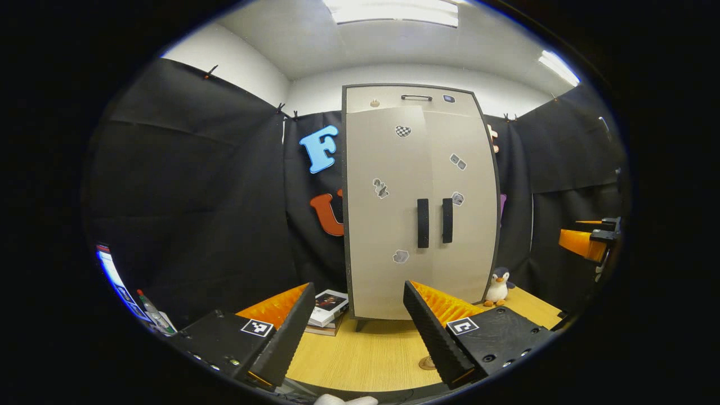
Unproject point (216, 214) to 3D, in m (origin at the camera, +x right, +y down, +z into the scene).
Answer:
(-0.628, 0.057, 0.602)

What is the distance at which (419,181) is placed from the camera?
1.530 ft

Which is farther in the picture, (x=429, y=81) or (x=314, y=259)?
(x=429, y=81)

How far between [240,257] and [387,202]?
750 mm

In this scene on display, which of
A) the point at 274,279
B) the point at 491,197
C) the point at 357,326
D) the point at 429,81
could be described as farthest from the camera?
the point at 429,81

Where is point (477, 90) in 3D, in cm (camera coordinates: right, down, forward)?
(127.0, -137.6, 125.0)

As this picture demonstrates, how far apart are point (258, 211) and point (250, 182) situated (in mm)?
177

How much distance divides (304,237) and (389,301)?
29.90 inches

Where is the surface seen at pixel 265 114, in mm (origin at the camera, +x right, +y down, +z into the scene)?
(-573, -611, 861)

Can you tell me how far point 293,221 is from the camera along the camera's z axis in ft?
3.565

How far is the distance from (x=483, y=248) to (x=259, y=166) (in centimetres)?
111.2

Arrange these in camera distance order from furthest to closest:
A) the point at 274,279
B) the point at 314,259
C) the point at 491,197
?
1. the point at 314,259
2. the point at 274,279
3. the point at 491,197

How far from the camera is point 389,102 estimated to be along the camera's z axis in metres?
0.523

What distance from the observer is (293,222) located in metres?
1.087

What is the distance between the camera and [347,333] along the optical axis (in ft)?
1.764

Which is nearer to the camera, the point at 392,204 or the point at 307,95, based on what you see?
the point at 392,204

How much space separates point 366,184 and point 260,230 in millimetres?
691

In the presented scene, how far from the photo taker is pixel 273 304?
99 mm

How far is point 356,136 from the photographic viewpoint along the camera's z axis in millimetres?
507

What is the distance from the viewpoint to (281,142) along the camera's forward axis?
105.3 centimetres

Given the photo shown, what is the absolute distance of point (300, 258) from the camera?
1.093m

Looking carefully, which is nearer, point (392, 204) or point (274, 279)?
point (392, 204)

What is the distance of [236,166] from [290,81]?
5.458 ft
